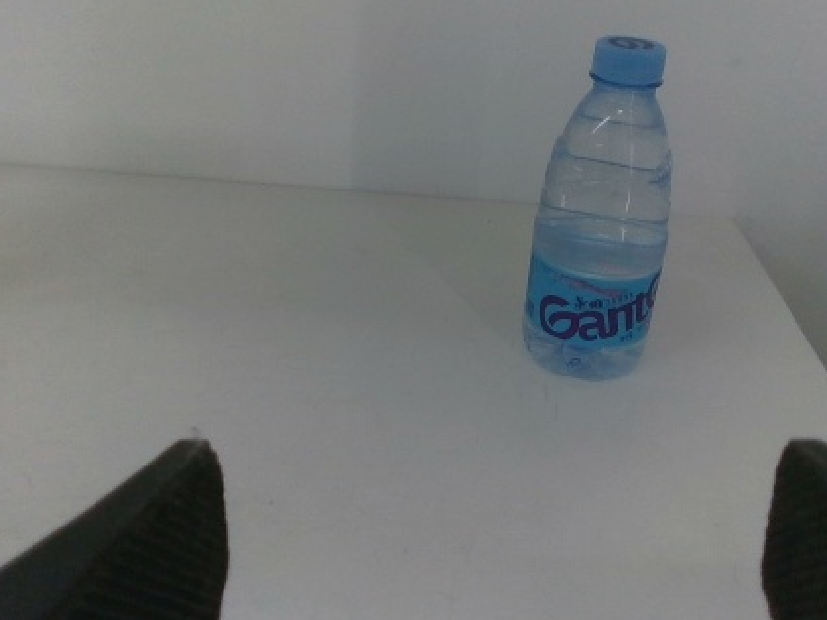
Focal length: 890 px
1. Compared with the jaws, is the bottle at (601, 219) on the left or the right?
right
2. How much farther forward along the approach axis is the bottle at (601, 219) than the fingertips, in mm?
290
